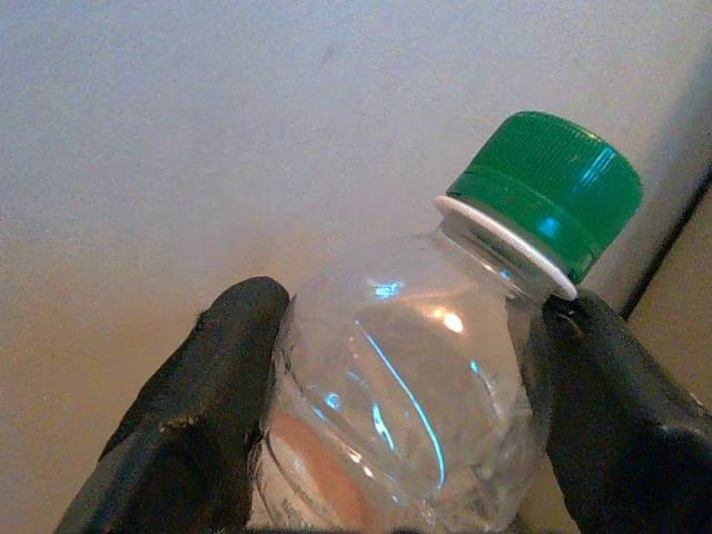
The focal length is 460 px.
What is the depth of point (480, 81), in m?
0.234
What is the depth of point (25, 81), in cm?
14.1
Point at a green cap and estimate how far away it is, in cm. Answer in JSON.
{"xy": [545, 175], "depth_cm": 6.8}
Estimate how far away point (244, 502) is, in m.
0.075
